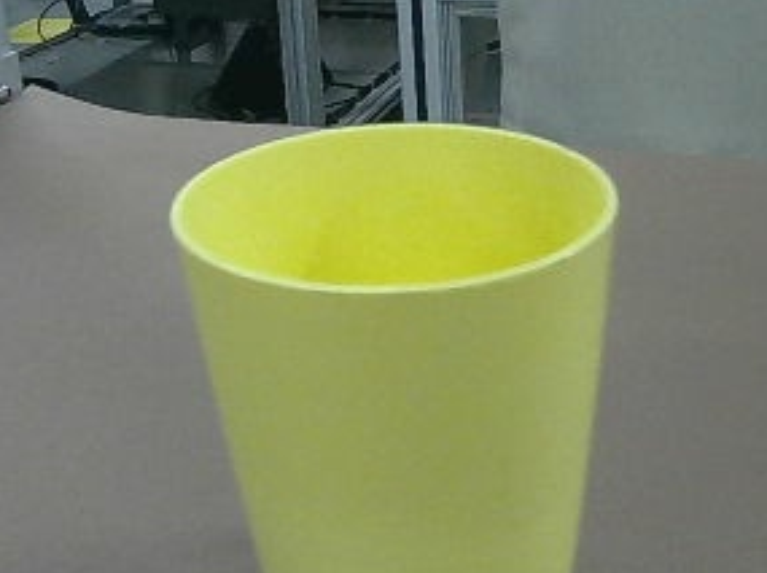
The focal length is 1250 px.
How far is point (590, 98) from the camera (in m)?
1.05
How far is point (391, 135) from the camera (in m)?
0.25
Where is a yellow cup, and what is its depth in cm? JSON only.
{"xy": [426, 340], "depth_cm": 18.3}
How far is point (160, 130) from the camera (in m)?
0.53
